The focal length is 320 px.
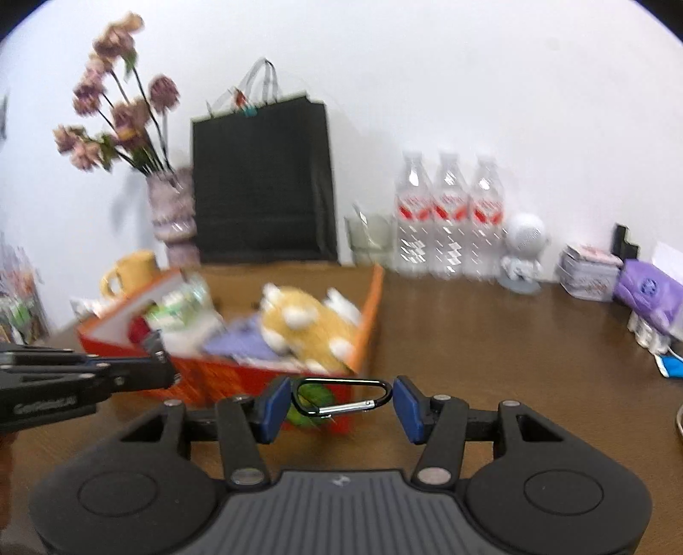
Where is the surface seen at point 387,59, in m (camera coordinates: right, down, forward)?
(0.082, -0.448, 0.443)

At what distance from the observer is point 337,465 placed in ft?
0.734

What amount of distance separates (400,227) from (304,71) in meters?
0.365

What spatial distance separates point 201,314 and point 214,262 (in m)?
0.235

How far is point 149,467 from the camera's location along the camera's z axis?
5.2 cm

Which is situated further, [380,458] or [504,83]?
[504,83]

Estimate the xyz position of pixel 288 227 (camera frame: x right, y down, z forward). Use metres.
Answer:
(-0.090, -0.134, 0.514)

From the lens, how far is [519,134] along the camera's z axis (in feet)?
1.451

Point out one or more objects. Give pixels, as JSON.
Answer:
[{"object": "black carabiner", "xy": [346, 408]}, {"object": "purple pack", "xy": [649, 295]}, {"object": "glass", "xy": [369, 239]}]

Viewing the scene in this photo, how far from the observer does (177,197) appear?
21.70 inches

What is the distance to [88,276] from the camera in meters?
0.918

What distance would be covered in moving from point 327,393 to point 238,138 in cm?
46.8

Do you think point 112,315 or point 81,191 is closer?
point 112,315

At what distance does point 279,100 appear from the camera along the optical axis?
0.427 metres

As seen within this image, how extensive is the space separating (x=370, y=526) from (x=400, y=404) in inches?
2.98

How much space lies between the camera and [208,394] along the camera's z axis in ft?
0.845

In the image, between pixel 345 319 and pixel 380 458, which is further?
pixel 345 319

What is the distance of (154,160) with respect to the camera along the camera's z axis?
51.4cm
